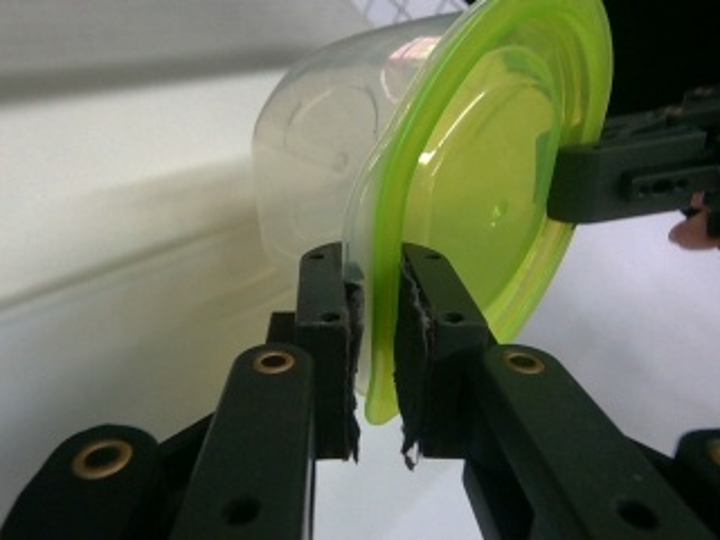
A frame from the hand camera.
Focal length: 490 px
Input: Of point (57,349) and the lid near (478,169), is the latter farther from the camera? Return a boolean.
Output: False
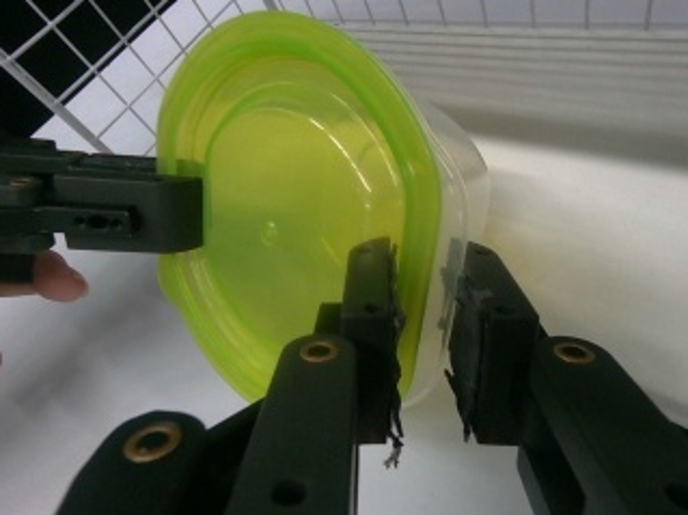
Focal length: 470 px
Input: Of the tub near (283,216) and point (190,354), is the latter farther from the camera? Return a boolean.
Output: True
